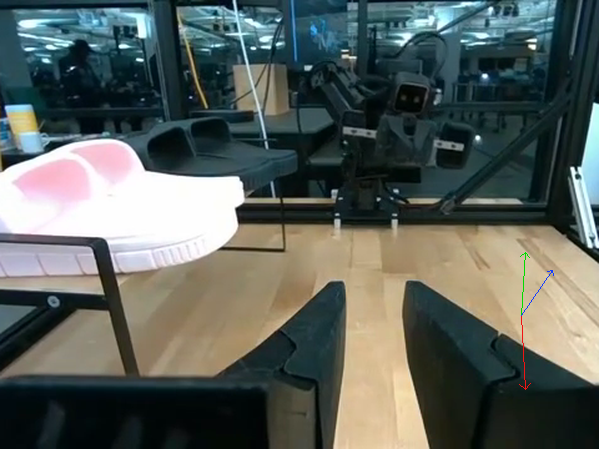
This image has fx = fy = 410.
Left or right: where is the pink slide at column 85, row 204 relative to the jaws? left
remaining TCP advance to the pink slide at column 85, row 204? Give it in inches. about 8.2 inches
